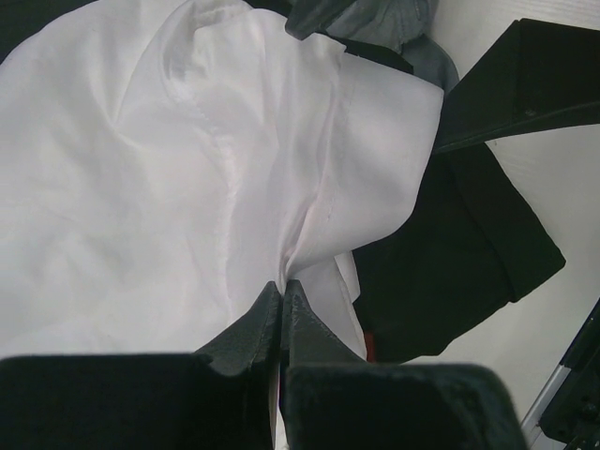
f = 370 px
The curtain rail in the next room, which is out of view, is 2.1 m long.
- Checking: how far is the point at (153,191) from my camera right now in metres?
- 0.222m
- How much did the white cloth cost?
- The photo can't tell us what the cloth cost.
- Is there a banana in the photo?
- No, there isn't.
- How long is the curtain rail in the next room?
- 2.1 m
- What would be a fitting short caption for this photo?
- Robot gripper pinching white fabric
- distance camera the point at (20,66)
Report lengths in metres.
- 0.183m
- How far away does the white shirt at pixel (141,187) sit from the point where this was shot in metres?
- 0.221m
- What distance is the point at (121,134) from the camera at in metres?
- 0.208m
